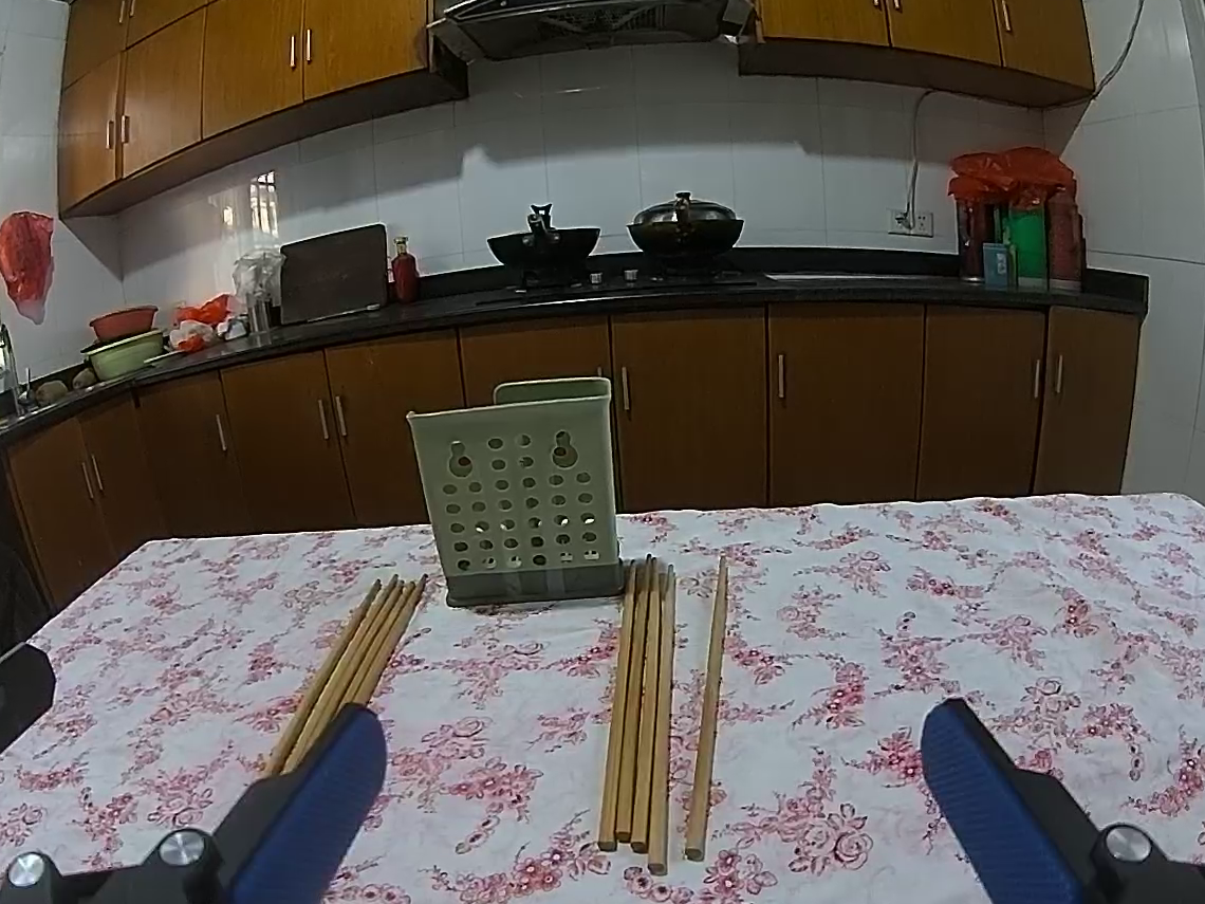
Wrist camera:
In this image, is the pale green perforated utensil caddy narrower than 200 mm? Yes.
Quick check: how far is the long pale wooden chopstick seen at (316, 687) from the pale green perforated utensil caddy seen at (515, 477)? About 190 mm.
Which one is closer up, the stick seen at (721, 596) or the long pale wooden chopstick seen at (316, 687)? The long pale wooden chopstick.
